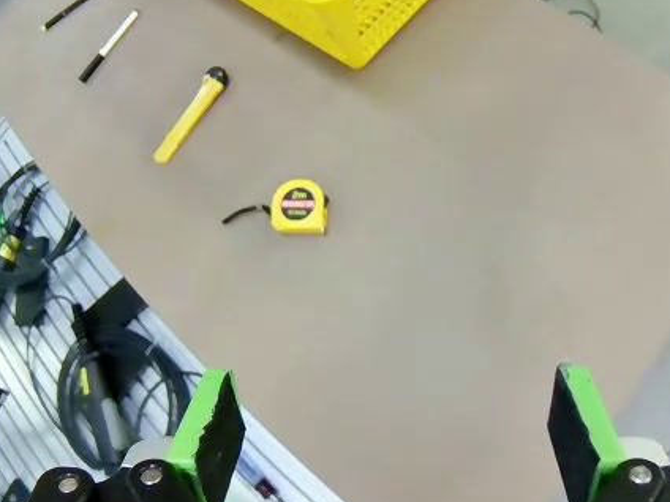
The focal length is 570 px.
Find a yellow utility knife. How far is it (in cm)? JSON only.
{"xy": [193, 116], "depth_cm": 68.9}
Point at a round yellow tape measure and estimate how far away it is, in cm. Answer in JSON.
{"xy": [299, 207], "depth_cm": 61.0}
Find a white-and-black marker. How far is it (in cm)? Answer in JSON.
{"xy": [108, 46], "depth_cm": 76.9}
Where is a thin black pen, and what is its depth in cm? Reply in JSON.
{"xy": [71, 7], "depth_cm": 82.9}
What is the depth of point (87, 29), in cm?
80.5
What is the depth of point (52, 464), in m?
0.713
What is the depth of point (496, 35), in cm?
67.5
